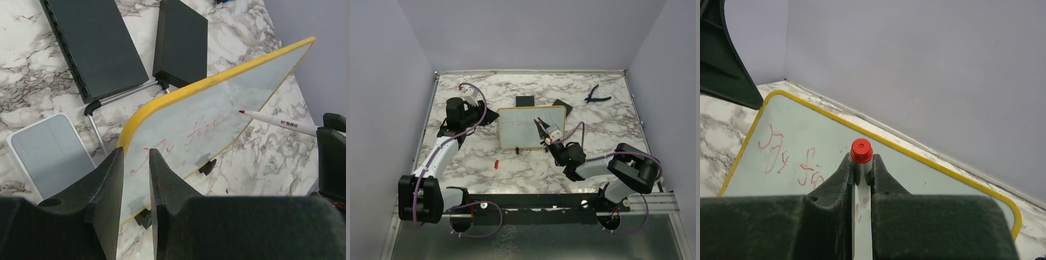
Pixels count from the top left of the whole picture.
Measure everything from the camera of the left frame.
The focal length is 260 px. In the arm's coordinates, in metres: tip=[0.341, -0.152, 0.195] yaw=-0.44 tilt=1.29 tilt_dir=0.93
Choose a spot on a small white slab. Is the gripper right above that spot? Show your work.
Small white slab: at (50, 151)
Spot straight below the gripper: (57, 182)
Offset right in the image ≈ -0.012 m
Offset up in the image ≈ 0.031 m
Image right, in the arm's axes = (cos(yaw), sin(yaw)) = (cos(-0.44), sin(-0.44)) = (0.905, -0.426)
Image up, in the arm's axes = (-sin(yaw), cos(yaw)) = (0.426, 0.905)
Move = offset right × image right + offset up × image up = -0.012 × (0.905, -0.426) + 0.031 × (0.426, 0.905) = (0.002, 0.033) m
Target = tip + move = (0.341, -0.152) + (0.002, 0.033) = (0.343, -0.119) m
Distance to move = √(0.002² + 0.033²) = 0.033 m
Lined up (within 0.02 m)? 0.033 ≥ 0.02, so no
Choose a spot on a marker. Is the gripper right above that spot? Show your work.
Marker: at (277, 121)
Spot straight below the gripper: (57, 182)
Offset right in the image ≈ 0.161 m
Offset up in the image ≈ 0.053 m
Image right, in the arm's axes = (cos(yaw), sin(yaw)) = (cos(-0.44), sin(-0.44)) = (0.905, -0.426)
Image up, in the arm's axes = (-sin(yaw), cos(yaw)) = (0.426, 0.905)
Move = offset right × image right + offset up × image up = 0.161 × (0.905, -0.426) + 0.053 × (0.426, 0.905) = (0.168, -0.021) m
Target = tip + move = (0.341, -0.152) + (0.168, -0.021) = (0.509, -0.173) m
Distance to move = √(0.168² + (-0.021)²) = 0.169 m
Lined up (within 0.02 m)? 0.169 ≥ 0.02, so no
